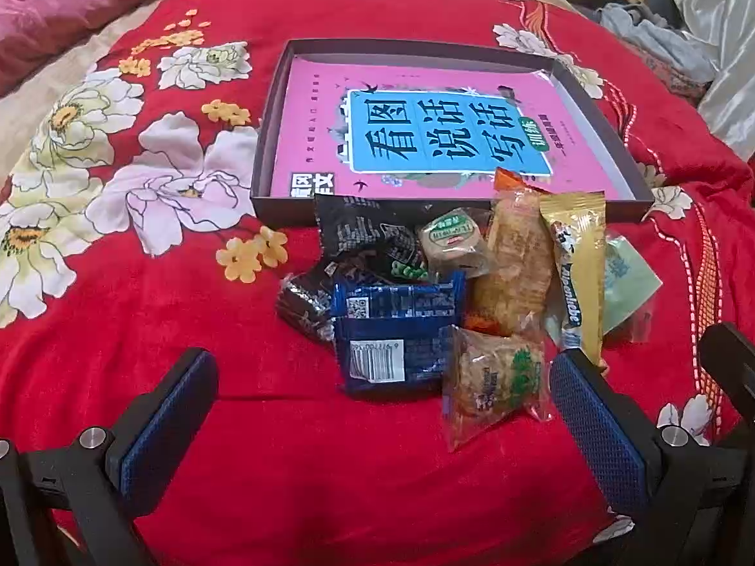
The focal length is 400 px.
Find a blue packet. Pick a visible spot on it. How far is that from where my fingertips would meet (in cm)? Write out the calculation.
Where the fingertips would meet: pixel (388, 340), depth ≈ 13.1 cm
Blue packet: pixel (390, 343), depth ≈ 19.3 cm
Ahead = object depth - fingertip depth = 19.3 - 13.1 = 6.2 cm
Right of the fingertips ≈ 0.1 cm
Down from the fingertips ≈ 1.8 cm
Straight-line distance = sqrt(ahead^2 + right^2 + down^2) = sqrt(6.2^2 + 0.1^2 + 1.8^2) = 6.5 cm
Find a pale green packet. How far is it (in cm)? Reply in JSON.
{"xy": [628, 278], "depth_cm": 20.8}
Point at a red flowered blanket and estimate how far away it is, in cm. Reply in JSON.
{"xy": [241, 472], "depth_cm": 16.4}
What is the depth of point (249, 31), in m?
0.422
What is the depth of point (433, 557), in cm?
15.3
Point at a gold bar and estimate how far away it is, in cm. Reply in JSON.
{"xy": [577, 271], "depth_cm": 20.2}
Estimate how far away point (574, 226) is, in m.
0.207
